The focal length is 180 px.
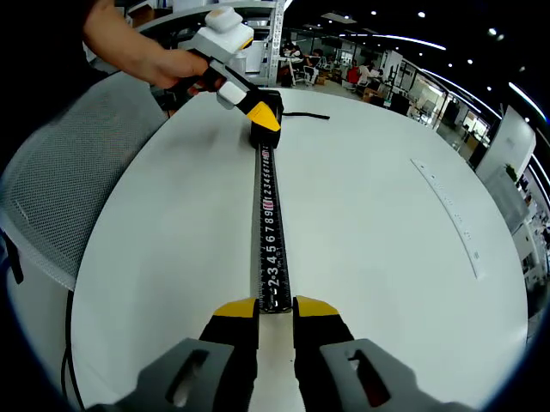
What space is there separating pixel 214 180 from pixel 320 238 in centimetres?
14.5

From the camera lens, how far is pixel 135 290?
121 millimetres

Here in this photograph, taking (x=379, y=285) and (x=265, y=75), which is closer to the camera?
(x=379, y=285)

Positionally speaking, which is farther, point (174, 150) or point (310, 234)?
point (174, 150)

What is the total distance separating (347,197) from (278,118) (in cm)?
14.9

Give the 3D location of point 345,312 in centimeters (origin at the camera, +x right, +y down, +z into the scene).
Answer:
(5.9, 8.6, 13.3)

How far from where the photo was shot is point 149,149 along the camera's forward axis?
26.2 centimetres

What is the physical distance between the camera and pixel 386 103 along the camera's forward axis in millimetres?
3360

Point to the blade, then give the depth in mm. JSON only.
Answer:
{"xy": [268, 222], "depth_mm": 169}

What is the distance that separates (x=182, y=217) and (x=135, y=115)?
30.8 cm

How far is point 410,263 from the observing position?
0.17 meters

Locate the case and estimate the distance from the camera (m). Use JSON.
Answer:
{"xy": [265, 136], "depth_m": 0.248}

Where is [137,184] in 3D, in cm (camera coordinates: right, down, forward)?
(-20.5, -4.0, 20.4)

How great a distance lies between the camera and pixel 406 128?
1.615 ft

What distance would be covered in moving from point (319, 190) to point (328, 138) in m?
0.15

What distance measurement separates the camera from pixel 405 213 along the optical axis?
21.4cm

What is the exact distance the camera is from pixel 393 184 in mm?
253

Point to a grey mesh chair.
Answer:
[78,180]

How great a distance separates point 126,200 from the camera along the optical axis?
7.29 inches

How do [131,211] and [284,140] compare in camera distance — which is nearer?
[131,211]
